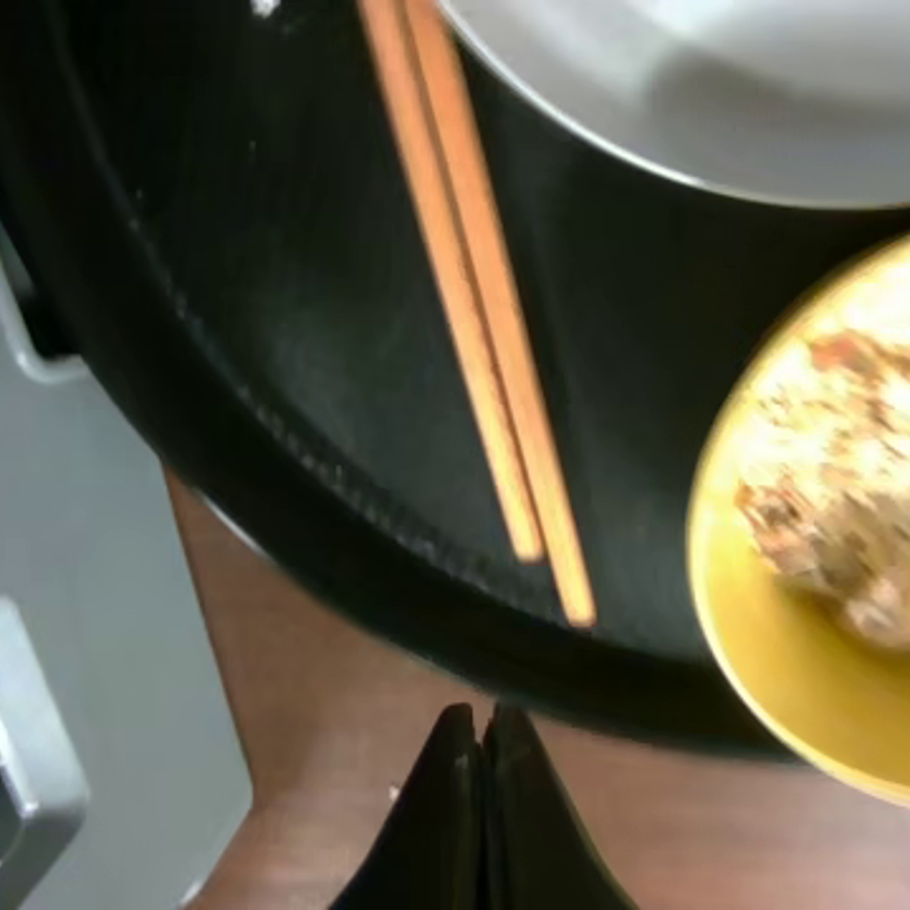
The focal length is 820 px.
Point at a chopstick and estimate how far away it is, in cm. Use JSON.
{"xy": [415, 51], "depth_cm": 16.2}
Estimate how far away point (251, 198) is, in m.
0.182
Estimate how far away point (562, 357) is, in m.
0.186
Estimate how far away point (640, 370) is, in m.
0.185
